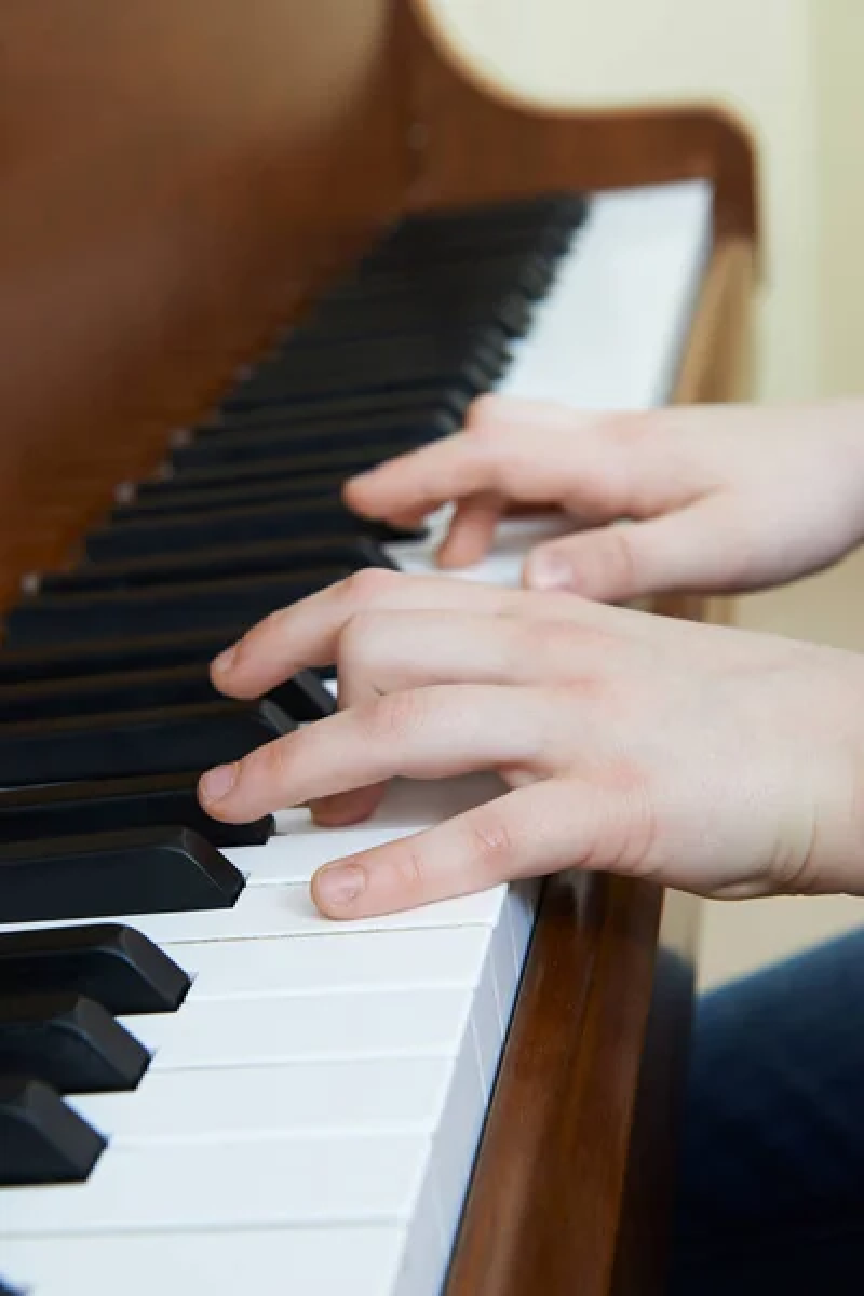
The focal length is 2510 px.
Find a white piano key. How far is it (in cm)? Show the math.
Position in the image: (275, 1100)
Edges: (81, 1113), (448, 1087)
Apparent size = sqrt((448 - 81)^2 + (1113 - 1087)^2) = 368 px
Real size: about 5.8 cm
Distance from the camera = focal length * real size / apparent size = 2510 * 5.8 / 368 = 39.6 cm
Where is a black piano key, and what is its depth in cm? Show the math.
Position in the image: (219, 562)
Edges: (33, 584), (383, 549)
Apparent size = sqrt((383 - 33)^2 + (584 - 549)^2) = 352 px
Real size: about 8.1 cm
Distance from the camera = focal length * real size / apparent size = 2510 * 8.1 / 352 = 57.8 cm
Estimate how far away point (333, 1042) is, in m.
0.402
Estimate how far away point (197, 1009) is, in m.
0.418
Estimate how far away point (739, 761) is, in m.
0.452
